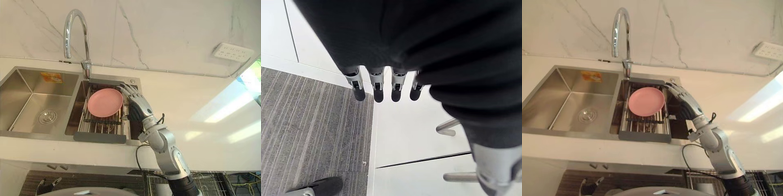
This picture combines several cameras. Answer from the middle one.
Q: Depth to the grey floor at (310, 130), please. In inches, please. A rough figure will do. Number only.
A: 21
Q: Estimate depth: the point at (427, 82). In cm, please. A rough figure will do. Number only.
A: 7
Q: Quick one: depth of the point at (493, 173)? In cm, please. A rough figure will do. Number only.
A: 8
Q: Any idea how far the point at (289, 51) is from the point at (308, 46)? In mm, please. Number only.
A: 98
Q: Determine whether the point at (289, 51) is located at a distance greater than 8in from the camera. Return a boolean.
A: True
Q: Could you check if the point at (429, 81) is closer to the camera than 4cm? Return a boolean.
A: False
